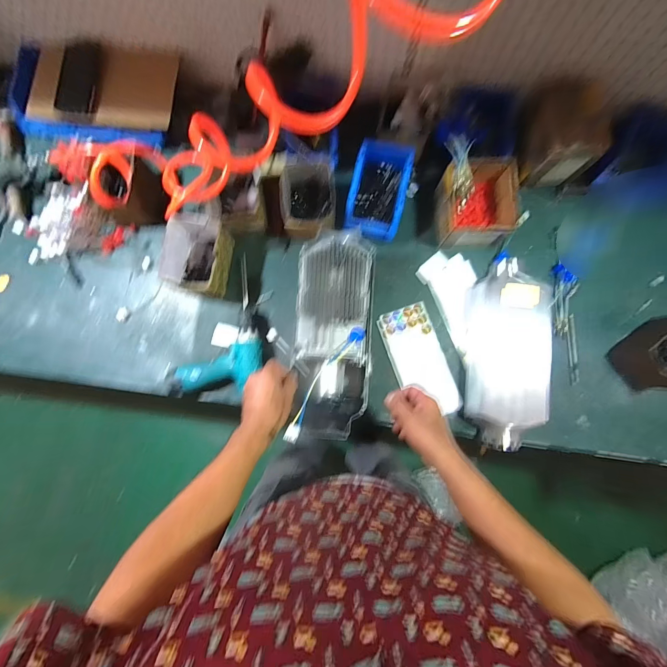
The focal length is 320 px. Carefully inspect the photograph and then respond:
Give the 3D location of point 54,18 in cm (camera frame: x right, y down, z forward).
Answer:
(-59.0, -66.7, 68.0)

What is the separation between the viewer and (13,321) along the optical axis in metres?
0.75

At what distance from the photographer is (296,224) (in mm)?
665

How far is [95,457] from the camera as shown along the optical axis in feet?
4.71

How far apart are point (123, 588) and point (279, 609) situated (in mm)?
183

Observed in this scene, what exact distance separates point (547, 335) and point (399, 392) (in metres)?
0.34

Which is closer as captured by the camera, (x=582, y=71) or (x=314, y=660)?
(x=314, y=660)

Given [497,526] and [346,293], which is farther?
[346,293]

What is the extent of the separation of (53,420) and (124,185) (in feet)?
4.54

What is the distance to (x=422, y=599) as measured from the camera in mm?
226

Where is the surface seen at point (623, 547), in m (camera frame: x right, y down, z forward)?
(1.162, 0.860, 1.289)

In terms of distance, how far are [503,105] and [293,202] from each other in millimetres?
499

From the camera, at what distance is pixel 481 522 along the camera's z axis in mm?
404

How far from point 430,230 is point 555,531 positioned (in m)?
1.44

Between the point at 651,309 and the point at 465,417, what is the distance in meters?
0.48

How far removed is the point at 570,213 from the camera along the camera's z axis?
2.441 feet

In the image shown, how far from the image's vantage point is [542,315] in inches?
25.67

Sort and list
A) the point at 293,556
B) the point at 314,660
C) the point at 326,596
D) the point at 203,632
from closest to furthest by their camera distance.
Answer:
the point at 314,660 < the point at 203,632 < the point at 326,596 < the point at 293,556

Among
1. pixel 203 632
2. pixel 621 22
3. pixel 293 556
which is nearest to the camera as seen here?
pixel 203 632

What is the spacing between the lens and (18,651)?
22.4cm

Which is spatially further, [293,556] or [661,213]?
[661,213]

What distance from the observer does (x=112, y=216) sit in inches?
29.20

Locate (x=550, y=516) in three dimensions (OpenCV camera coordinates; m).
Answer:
(0.938, 0.792, 1.391)
